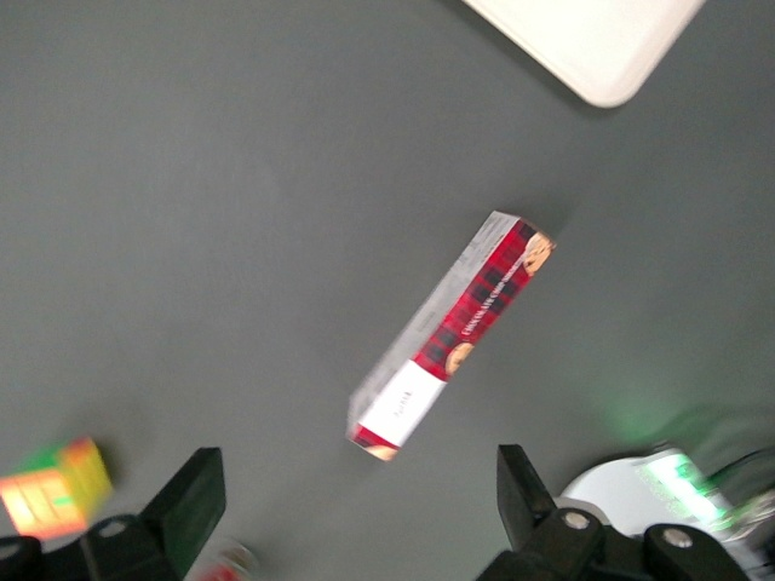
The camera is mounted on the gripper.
Moving straight along its axis, the tool tip reaches the level of the tray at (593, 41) after 28.9 cm.
The end effector points straight at the tray after shifting 19.2 cm to the right and 23.2 cm up.
Straight-line range from the fingertips to the red cookie box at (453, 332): 22.3 cm.
